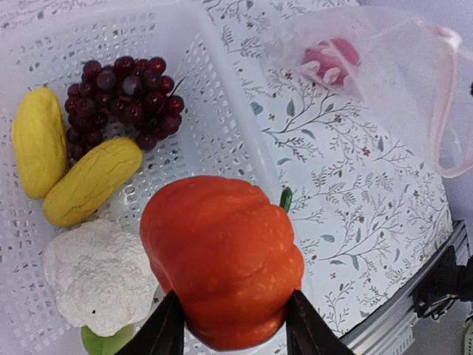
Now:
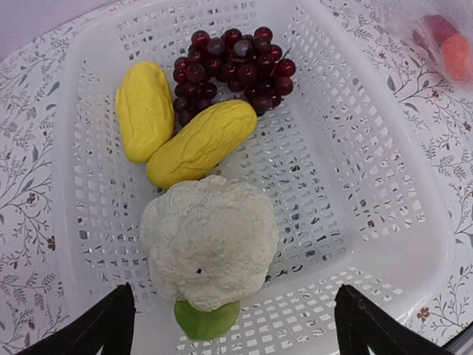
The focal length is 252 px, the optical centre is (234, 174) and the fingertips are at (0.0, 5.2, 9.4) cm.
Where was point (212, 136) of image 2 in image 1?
[98, 181]
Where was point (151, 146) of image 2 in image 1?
[45, 186]
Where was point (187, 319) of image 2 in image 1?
[91, 343]
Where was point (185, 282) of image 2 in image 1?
[85, 318]
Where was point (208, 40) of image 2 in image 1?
[98, 72]
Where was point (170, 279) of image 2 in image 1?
[73, 316]
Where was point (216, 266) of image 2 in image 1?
[106, 308]
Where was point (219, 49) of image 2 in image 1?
[109, 84]
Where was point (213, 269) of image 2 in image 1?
[105, 310]
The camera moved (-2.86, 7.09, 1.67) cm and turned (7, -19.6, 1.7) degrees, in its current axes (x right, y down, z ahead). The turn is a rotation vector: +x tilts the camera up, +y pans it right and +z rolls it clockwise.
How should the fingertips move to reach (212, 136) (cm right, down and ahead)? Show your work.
In image 1: (98, 181)
Lens distortion: large, but it mostly cancels out here
Without the rotation = (98, 181) rotated by (-7, 19.6, -1.7) degrees = (195, 212)
Disparity in y = 212 - 136 = 76 px
Pixels from centre = 212 - 174 = 38 px
Depth = (focal length · move down - pixels from centre · move ahead) / disparity = (252 · 7.09 - 38 · 1.67) / 76 = (1786.68 - 63.46) / 76 = 1723.22 / 76 = 22.7 cm
Right of the camera = (x - centre x) · depth / focal length = (212 - 234) · 22.7 / 252 = -2.0 cm
Down from the camera = (y - centre y) · depth / focal length = (136 - 174) · 22.7 / 252 = -3.4 cm
From the fingertips = (right, down, depth) - fingertips = (-2.0, -3.4, 22.7) - (0.0, 5.2, 9.4) = (-2.0, -8.6, 13.3) cm
Between the fingers? no
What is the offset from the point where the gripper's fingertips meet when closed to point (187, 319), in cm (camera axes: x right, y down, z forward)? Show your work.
In image 1: (91, 343)
Lens distortion: too large to triangulate
Depth ≈ 15.7 cm
Right of the camera ≈ -3.3 cm
Down from the camera ≈ 10.3 cm
From the fingertips = (right, down, depth) - fingertips = (-3.3, 10.3, 15.7) - (0.0, 5.2, 9.4) = (-3.3, 5.1, 6.3) cm
Between the fingers? no
